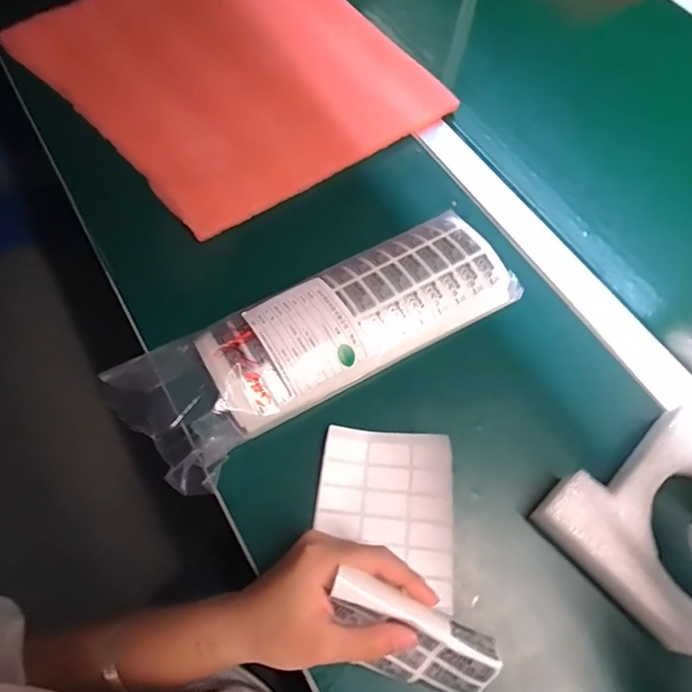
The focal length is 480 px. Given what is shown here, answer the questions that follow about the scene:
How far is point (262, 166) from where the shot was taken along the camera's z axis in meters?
0.478

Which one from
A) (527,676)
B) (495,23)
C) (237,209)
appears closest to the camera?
(527,676)

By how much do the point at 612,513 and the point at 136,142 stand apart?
49.0cm

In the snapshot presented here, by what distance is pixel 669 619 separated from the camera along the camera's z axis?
0.309 meters

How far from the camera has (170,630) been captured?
311 mm

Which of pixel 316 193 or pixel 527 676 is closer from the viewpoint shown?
pixel 527 676

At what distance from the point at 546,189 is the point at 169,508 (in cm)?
109.7

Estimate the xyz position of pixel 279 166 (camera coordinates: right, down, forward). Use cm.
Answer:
(-6.7, -18.0, 48.6)

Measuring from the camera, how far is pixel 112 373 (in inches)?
15.14

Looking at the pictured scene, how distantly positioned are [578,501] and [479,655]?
0.126 m

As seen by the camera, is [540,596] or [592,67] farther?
[592,67]

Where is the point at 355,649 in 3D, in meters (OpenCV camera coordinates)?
(0.006, 0.174, 0.275)

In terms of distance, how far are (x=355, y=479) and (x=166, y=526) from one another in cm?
66.2

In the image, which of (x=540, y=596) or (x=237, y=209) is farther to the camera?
(x=237, y=209)

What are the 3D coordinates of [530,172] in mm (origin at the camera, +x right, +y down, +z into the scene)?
(443, -418, 1158)

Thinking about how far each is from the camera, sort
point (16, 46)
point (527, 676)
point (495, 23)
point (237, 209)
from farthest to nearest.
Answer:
point (495, 23) → point (16, 46) → point (237, 209) → point (527, 676)

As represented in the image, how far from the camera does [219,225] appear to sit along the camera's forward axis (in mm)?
465

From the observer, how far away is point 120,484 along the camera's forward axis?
2.859ft

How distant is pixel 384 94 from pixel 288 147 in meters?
0.134

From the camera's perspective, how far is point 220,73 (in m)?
0.474

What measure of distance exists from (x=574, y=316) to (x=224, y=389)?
0.312 m

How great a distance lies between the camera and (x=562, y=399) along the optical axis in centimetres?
40.5

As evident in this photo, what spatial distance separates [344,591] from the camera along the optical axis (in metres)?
0.273
